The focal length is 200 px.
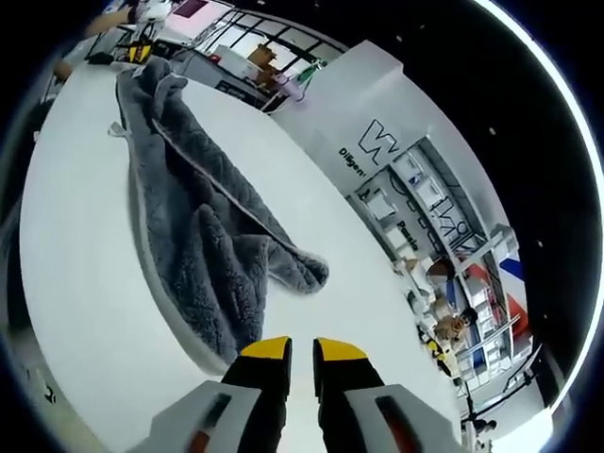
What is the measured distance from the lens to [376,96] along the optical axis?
2.090 metres

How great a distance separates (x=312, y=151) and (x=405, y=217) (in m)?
1.588

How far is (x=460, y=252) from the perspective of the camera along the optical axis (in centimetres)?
224.7

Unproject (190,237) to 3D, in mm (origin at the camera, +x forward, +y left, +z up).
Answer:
(170, 108, 5)

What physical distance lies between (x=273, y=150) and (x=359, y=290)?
0.519 meters

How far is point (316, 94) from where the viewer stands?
7.400 feet

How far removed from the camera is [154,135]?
0.199 m

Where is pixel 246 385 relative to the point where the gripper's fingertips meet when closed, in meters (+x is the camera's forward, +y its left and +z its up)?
(-0.069, 0.032, 0.002)

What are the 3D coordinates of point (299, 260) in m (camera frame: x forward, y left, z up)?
(0.285, 0.005, -0.024)

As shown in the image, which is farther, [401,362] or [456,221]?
[456,221]

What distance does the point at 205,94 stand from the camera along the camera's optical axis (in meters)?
0.507

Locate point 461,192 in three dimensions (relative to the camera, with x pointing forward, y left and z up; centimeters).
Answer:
(177.0, -187.7, 59.6)

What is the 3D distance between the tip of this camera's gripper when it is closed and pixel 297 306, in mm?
142

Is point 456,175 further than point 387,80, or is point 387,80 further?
point 387,80

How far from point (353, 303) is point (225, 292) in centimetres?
30.6

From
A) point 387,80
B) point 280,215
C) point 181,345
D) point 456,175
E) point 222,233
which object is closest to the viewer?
point 181,345

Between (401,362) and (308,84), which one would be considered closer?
(401,362)

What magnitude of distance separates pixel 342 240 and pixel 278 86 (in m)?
2.262

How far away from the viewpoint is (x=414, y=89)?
73.50 inches

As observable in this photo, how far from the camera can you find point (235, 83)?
1.649m

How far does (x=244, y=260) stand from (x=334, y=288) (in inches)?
9.18

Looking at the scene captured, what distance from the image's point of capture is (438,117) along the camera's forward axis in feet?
6.201

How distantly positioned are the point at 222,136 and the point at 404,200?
8.368ft

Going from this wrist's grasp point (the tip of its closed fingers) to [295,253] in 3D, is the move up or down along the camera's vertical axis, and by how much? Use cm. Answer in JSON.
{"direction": "up", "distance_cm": 4.1}

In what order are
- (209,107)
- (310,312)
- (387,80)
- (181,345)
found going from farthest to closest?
(387,80) > (209,107) > (310,312) > (181,345)

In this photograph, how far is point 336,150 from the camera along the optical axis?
253.3 cm

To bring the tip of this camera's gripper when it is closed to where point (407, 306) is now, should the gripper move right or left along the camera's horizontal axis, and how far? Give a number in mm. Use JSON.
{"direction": "right", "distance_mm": 462}
